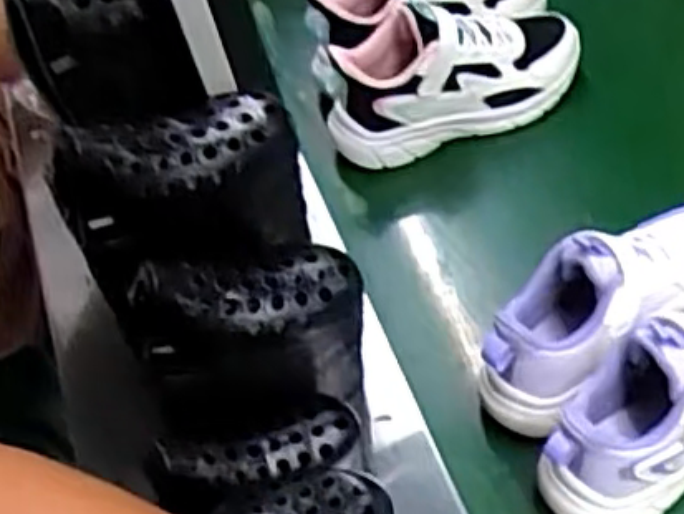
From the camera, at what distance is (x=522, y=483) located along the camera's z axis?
65.8 cm

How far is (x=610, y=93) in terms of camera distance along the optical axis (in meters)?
0.93

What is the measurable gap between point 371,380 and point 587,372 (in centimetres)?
15.8

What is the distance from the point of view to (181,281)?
585 millimetres

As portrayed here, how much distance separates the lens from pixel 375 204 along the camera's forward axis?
3.083ft

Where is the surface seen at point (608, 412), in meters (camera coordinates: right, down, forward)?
(0.186, 0.107, 0.644)

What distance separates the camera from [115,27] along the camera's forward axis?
0.69m

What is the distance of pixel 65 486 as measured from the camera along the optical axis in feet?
1.18

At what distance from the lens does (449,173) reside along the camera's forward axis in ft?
2.93

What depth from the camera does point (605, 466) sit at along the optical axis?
1.883 feet

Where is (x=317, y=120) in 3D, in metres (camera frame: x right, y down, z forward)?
(-0.018, -0.135, 1.014)

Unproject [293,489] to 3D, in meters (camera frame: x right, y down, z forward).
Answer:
(-0.023, 0.127, 0.527)

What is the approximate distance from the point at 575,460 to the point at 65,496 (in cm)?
32.7

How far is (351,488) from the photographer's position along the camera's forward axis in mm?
525
